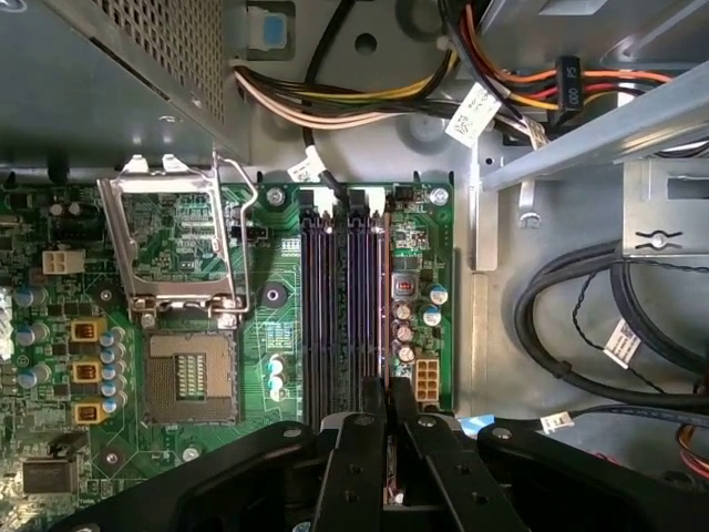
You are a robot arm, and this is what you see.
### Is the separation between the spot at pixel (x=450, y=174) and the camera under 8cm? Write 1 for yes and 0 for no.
0

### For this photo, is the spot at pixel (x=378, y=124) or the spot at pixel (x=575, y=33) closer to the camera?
spot at pixel (x=575, y=33)

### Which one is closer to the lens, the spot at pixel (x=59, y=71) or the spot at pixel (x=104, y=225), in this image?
spot at pixel (x=59, y=71)

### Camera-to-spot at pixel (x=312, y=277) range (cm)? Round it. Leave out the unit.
19

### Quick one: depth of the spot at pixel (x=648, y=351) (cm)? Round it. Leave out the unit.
21

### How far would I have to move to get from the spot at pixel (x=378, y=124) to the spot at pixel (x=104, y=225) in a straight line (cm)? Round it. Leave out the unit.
13

